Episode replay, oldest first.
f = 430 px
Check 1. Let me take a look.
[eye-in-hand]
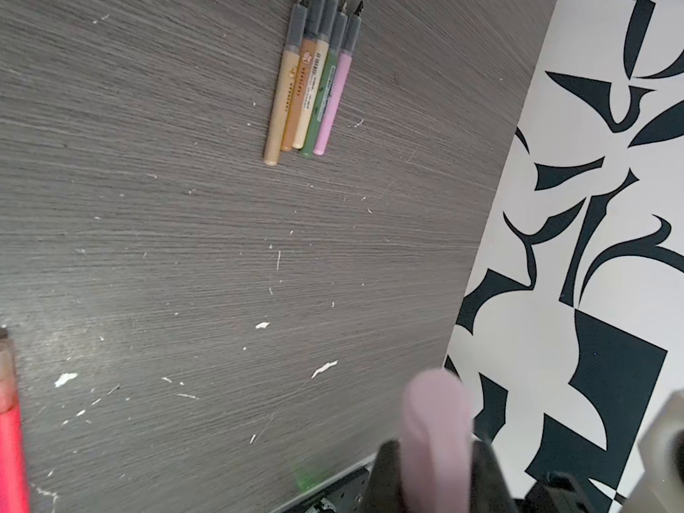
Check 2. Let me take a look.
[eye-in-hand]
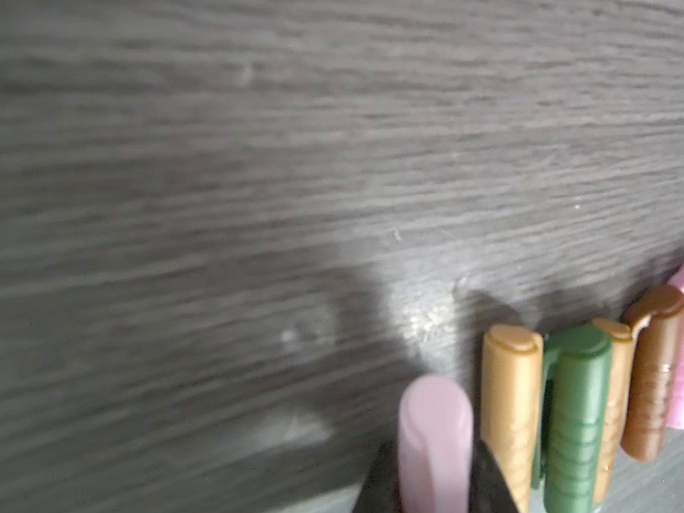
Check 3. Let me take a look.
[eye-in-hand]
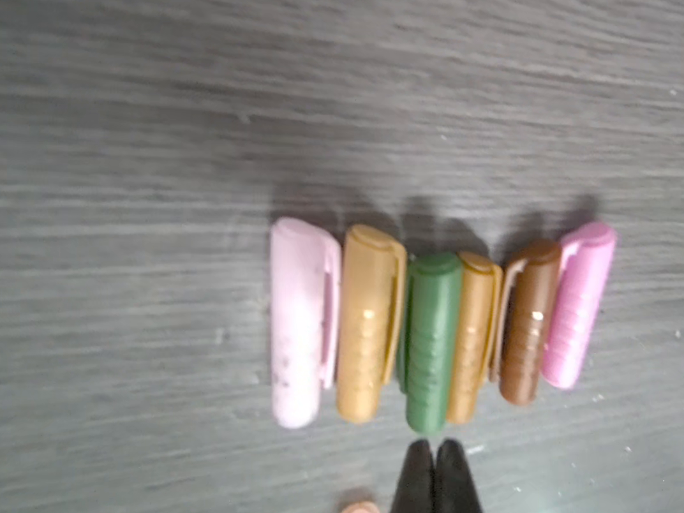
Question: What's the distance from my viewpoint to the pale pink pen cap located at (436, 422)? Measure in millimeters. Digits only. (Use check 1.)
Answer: 68

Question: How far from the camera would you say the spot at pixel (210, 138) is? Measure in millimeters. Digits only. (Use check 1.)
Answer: 316

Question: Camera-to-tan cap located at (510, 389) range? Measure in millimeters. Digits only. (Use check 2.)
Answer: 90

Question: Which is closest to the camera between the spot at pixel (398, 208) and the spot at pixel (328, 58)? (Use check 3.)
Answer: spot at pixel (328, 58)

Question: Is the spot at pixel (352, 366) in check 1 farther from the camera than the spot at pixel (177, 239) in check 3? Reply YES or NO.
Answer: YES

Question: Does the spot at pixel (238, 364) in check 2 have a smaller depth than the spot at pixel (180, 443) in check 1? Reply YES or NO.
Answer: YES

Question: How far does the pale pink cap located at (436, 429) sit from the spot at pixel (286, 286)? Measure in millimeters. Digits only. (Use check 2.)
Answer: 34

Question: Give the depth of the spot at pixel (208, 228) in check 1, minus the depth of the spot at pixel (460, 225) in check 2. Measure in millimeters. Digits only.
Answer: 257

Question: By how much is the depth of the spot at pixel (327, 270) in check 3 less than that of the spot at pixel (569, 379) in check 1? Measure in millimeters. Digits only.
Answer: 507

